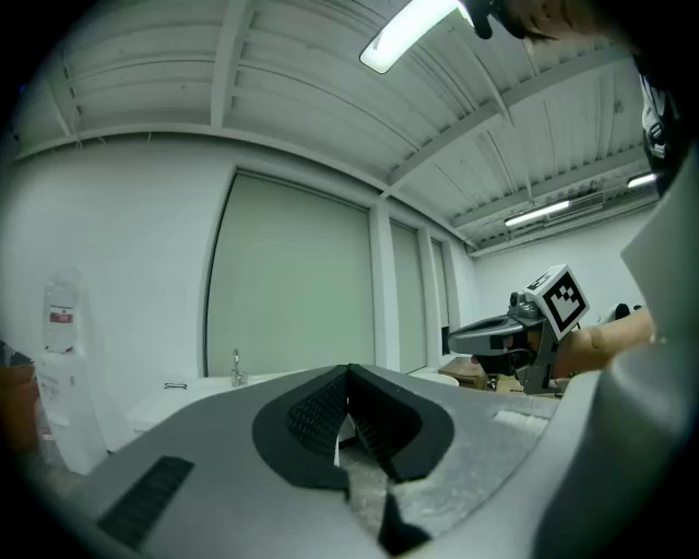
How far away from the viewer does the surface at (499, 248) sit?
Looks like 304.1 cm.
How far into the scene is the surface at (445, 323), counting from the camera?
I'd say 271.5 cm.
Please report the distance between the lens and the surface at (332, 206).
Its depth is about 181.7 cm.
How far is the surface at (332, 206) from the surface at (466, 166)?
About 183.7 cm apart.
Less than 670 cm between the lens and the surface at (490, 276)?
yes
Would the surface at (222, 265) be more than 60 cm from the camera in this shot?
yes
